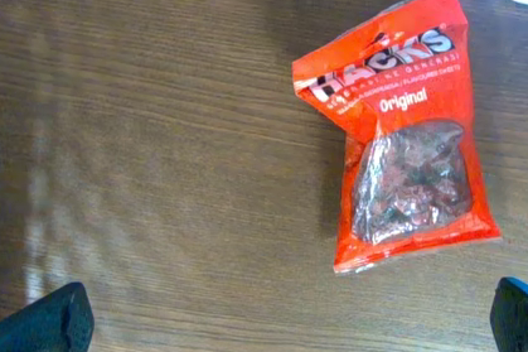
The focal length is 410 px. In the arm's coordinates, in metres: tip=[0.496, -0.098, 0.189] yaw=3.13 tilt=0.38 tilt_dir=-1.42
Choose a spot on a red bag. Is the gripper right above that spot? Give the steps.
Red bag: pixel (384, 80)
Where the gripper would land: (310, 183)
Gap right in the picture ≈ 0.041 m
Gap up in the picture ≈ 0.066 m
Picture right, in the arm's axes = (cos(yaw), sin(yaw)) = (cos(3.13), sin(3.13)) = (-1.000, 0.012)
Picture up, in the arm's axes = (-sin(yaw), cos(yaw)) = (-0.012, -1.000)
Move = gap right * picture right + gap up * picture up = 0.041 * (-1.000, 0.012) + 0.066 * (-0.012, -1.000) = (-0.042, -0.066) m
Target = tip + move = (0.496, -0.098) + (-0.042, -0.066) = (0.454, -0.164) m
Distance to move = sqrt((-0.042)^2 + (-0.066)^2) = 0.078 m
Lined up (within 0.02 m)? 0.078 >= 0.02, so no
